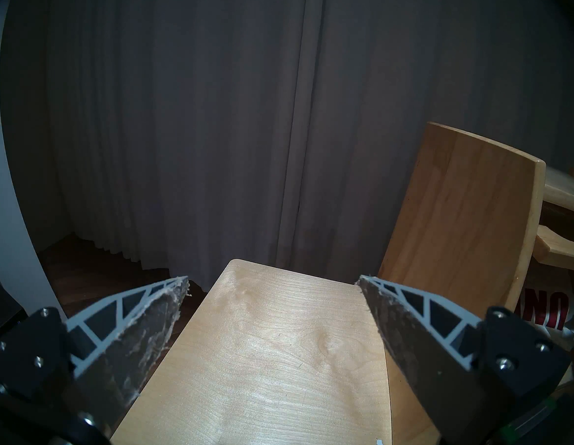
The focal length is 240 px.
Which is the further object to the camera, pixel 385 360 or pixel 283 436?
pixel 385 360

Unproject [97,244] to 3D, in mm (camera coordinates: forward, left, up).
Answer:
(1571, 1386, -165)

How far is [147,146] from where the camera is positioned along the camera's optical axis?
113.9 centimetres

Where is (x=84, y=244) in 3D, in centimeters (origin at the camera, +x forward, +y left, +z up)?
(157.4, 151.3, -17.6)

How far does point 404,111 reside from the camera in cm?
88.5

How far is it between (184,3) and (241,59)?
369 millimetres

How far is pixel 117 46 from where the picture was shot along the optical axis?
0.954 meters

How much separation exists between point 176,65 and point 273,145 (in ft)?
1.835

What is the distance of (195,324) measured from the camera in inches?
17.25

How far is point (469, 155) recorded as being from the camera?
0.268 meters

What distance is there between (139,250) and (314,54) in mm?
1486

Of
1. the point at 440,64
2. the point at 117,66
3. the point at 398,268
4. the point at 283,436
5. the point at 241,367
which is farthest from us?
the point at 117,66

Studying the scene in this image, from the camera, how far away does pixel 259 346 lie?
41.7 centimetres

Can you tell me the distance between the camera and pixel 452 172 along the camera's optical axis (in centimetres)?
30.7

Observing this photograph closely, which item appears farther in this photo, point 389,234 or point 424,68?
point 389,234

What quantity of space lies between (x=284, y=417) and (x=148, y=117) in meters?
1.291

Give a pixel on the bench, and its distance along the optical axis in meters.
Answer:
[257,363], 0.388 meters

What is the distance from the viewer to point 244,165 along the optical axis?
3.549ft
